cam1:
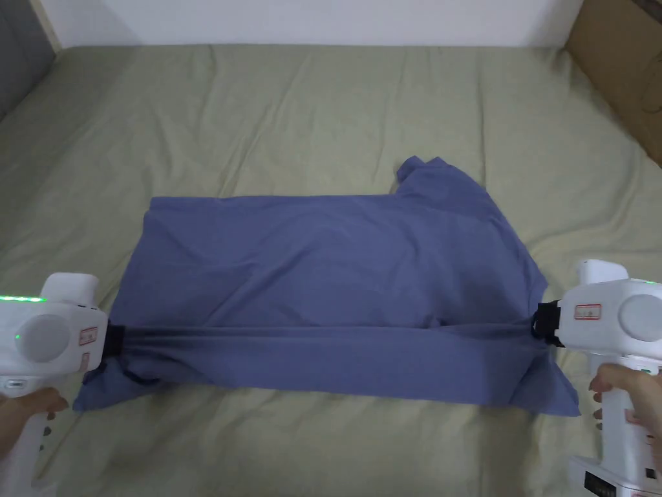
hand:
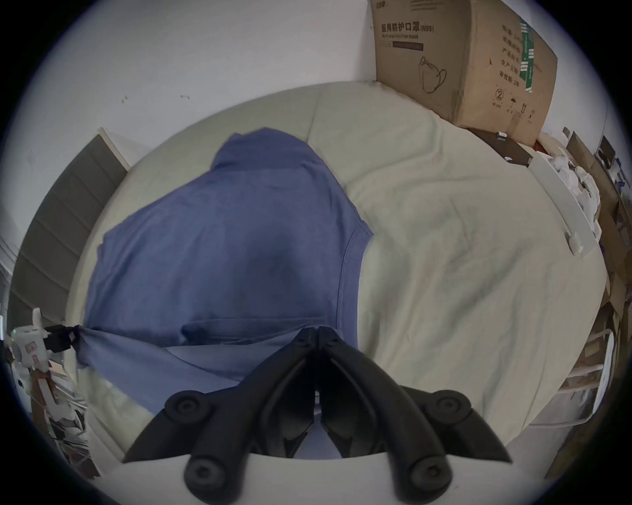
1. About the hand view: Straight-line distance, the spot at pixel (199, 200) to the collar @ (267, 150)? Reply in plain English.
About 147 mm.
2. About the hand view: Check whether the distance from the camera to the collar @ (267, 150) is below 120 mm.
no
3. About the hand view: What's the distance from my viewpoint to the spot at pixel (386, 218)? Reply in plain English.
I'd say 201 mm.
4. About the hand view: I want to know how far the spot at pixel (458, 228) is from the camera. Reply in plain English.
About 183 mm from the camera.
